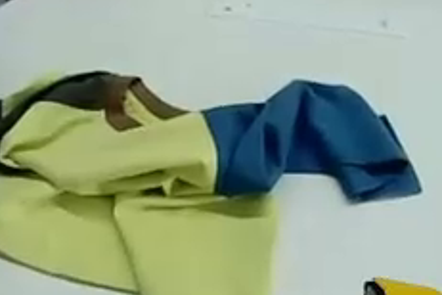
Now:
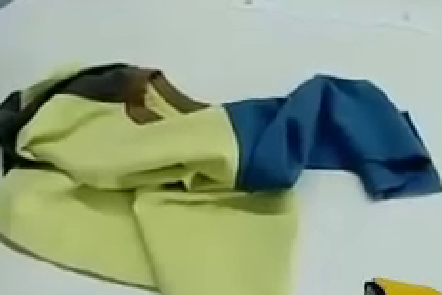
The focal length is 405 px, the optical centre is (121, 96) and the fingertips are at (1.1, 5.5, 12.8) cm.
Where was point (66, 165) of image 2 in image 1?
[47, 173]
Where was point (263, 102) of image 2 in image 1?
[240, 108]
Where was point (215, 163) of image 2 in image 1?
[194, 169]
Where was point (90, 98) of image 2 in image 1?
[71, 106]
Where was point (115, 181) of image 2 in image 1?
[96, 187]
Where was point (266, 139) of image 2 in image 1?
[243, 144]
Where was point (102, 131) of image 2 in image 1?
[82, 138]
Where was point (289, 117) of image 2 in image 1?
[267, 123]
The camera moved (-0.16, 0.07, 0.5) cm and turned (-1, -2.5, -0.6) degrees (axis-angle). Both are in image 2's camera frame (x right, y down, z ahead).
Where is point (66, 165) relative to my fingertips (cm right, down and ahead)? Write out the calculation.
Same point in image 1: (47, 173)
Lens distortion: small
Without the rotation = (47, 173) rotated by (1, 2.5, 0.6) degrees = (65, 165)
Shift in x = 65 - 66 = -1 px, too small to triangulate
Depth by eye ≈ 30.4 cm
Right of the camera = (x - centre x) × depth / focal length = (66 - 121) × 30.4 / 405 = -4.1 cm
Down from the camera = (y - centre y) × depth / focal length = (165 - 96) × 30.4 / 405 = 5.2 cm
From the fingertips = (right, down, depth) - fingertips = (-4.1, 5.2, 30.4) - (1.1, 5.5, 12.8) = (-5.2, -0.3, 17.6) cm
Between the fingers? no
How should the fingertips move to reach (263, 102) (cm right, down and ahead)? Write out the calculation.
Same point in image 1: (240, 108)
Lens distortion: small
Without the rotation = (240, 108) rotated by (1, 2.5, 0.6) degrees = (259, 102)
Shift in x = 259 - 263 = -4 px, too small to triangulate
Depth by eye ≈ 28.9 cm
Right of the camera ≈ 10.6 cm
Down from the camera ≈ 0.5 cm
From the fingertips = (right, down, depth) - fingertips = (10.6, 0.5, 28.9) - (1.1, 5.5, 12.8) = (9.5, -5.0, 16.1) cm
Between the fingers? no
